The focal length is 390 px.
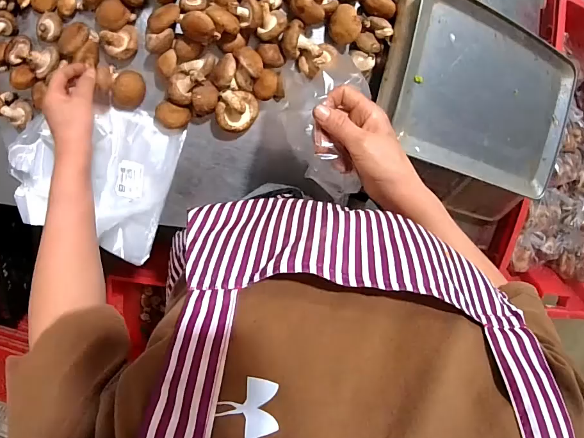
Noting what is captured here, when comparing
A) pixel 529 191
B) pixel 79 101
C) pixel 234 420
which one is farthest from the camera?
pixel 529 191

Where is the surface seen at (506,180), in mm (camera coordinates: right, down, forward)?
(344, -52, 555)

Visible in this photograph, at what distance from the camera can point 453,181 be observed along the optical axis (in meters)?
0.588

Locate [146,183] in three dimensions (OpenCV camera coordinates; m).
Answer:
(-0.217, -0.052, 0.559)

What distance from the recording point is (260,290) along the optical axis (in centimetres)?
26.8

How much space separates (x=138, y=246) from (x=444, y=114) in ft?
1.622

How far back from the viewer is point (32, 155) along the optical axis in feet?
1.655

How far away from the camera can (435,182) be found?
1.980 feet

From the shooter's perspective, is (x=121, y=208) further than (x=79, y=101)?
Yes

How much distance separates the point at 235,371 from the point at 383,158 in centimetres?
24.8

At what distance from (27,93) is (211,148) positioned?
12.44 inches

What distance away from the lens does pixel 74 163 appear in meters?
0.395

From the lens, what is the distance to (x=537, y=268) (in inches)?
31.80

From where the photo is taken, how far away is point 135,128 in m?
0.533

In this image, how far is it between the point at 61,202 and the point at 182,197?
223mm

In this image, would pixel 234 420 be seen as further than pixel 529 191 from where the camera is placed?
No

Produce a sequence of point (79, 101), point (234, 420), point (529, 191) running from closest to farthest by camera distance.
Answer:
point (234, 420) → point (79, 101) → point (529, 191)

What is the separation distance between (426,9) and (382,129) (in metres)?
0.199

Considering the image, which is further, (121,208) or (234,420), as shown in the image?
(121,208)

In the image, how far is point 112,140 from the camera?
53.6cm

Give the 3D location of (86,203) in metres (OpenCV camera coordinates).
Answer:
(-0.237, -0.015, 0.414)

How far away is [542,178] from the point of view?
1.838 ft

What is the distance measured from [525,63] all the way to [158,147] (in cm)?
57.7
